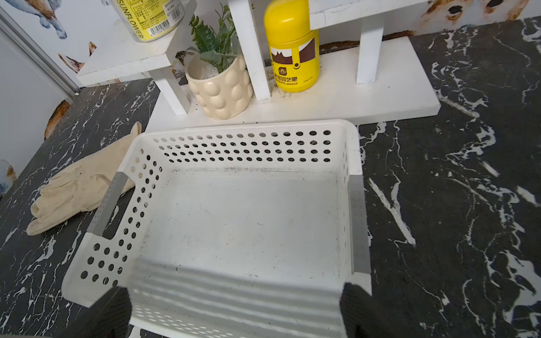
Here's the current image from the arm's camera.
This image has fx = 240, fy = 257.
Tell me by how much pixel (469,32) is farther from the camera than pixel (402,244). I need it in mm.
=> 137 mm.
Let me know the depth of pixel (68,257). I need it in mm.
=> 339 mm.
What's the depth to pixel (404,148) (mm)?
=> 329 mm.
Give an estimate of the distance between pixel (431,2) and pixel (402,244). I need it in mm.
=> 373 mm.
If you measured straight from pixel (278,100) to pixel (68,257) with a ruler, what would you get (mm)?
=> 415 mm.
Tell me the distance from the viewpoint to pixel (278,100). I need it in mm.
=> 398 mm.
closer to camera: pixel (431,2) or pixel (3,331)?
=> Pixel (3,331).
